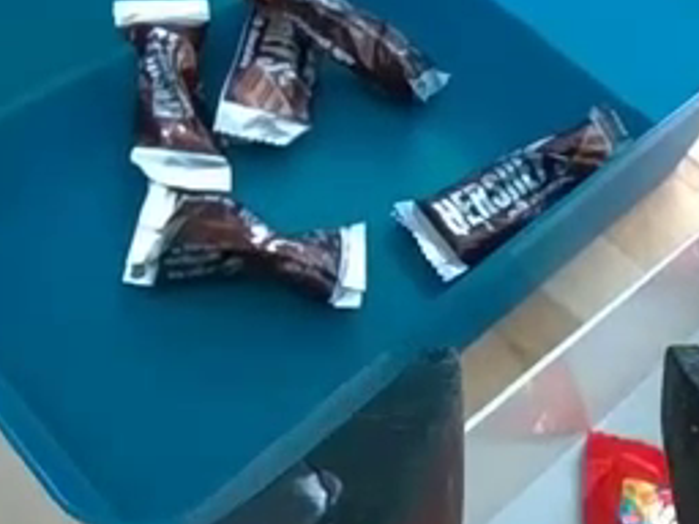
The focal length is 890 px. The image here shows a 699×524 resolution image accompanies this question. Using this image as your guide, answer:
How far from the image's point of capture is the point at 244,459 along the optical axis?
25.6 cm

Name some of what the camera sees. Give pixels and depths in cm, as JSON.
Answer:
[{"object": "teal tray", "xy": [533, 61], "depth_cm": 34.8}]

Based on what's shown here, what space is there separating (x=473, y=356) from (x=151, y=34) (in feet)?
0.507

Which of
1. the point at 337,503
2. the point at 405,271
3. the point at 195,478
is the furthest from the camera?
the point at 405,271

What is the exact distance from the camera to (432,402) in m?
0.087

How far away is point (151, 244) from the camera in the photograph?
0.279m

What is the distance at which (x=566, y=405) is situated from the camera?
219 mm

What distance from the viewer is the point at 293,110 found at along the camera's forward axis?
1.012 feet

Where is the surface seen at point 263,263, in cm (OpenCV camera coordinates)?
(-2.4, 0.0, 27.4)

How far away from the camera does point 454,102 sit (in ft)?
1.095

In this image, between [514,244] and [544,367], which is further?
[514,244]

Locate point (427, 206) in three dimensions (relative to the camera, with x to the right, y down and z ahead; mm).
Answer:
(26, -19, 294)

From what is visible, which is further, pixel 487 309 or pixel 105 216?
pixel 105 216

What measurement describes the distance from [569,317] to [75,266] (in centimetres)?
15.5

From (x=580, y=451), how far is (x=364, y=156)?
128 mm

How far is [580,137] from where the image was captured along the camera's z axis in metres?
0.299

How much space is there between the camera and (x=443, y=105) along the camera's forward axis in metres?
0.333

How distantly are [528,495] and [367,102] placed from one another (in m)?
0.156
